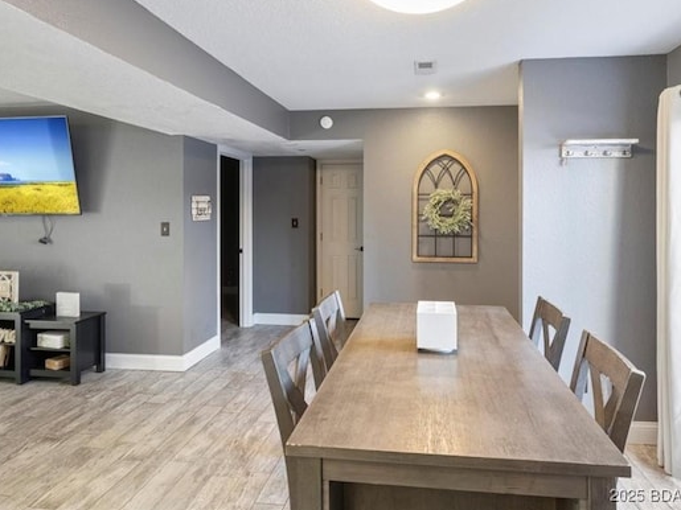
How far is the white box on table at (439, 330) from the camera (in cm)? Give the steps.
Edge pixels: (437, 301), (437, 353)
Real size ≈ 21.3 cm
Apparent size = 353 - 301 = 52 px
Focal length ≈ 430 px
Depth = focal length × real size / apparent size = 430 × 21.3 / 52 = 176.1 cm
